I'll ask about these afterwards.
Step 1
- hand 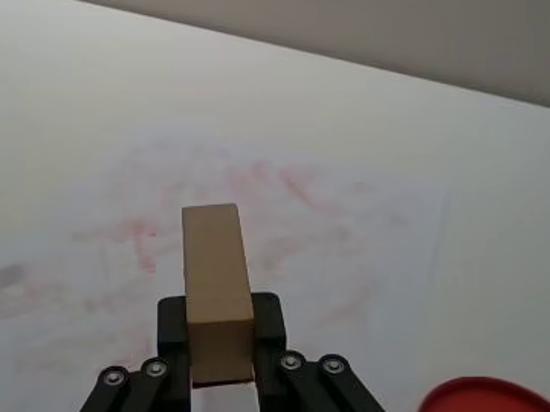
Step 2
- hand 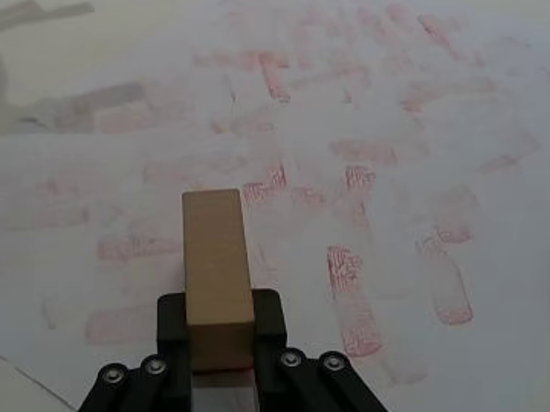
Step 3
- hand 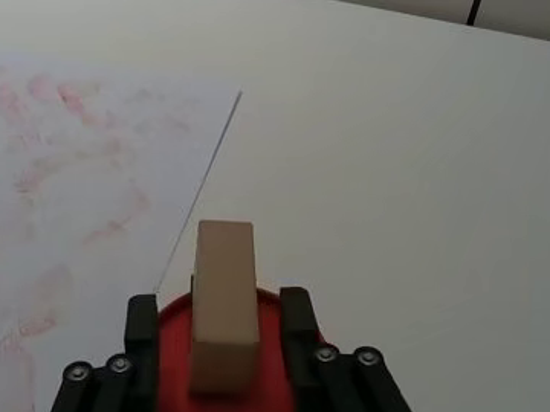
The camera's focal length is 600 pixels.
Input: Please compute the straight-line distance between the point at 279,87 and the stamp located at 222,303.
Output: about 20.4 centimeters
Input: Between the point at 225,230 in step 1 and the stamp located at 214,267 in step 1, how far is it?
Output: about 1.3 centimeters
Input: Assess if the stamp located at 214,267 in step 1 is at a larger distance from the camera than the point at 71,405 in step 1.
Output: nope
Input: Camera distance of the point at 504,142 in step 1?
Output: about 42.9 centimeters
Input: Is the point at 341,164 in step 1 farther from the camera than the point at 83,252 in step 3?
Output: yep
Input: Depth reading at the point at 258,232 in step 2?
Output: about 21.8 centimeters
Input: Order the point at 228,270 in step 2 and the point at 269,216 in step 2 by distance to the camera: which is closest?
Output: the point at 228,270 in step 2
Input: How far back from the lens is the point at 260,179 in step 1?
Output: about 36.6 centimeters
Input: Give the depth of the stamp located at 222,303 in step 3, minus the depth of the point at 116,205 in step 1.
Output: -16.8 centimeters
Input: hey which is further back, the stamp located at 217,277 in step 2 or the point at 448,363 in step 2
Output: the point at 448,363 in step 2
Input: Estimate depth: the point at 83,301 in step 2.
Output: about 19.0 centimeters
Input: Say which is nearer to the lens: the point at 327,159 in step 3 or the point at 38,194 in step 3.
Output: the point at 38,194 in step 3
